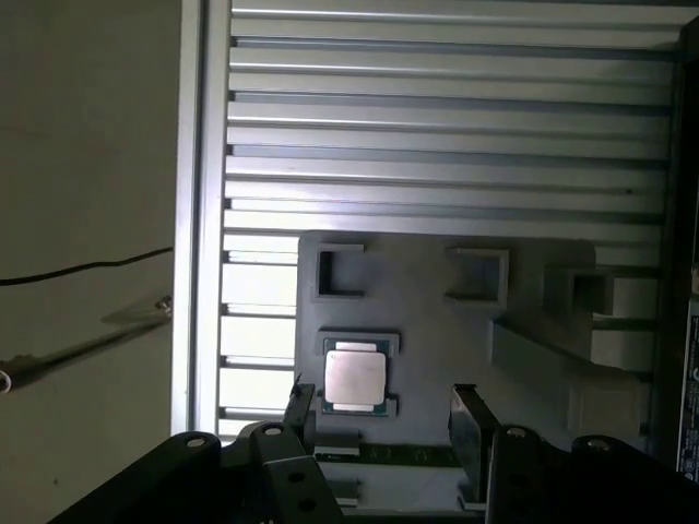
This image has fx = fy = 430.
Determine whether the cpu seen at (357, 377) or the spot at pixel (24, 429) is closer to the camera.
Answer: the cpu seen at (357, 377)
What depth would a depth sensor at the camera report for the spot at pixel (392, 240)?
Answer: 12.4 inches
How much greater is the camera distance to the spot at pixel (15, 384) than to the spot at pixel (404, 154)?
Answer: 4.0 inches
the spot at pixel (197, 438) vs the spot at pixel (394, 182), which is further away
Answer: the spot at pixel (394, 182)
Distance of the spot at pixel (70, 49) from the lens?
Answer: 45.1 inches
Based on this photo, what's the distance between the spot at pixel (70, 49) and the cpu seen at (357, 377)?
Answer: 51.7 inches
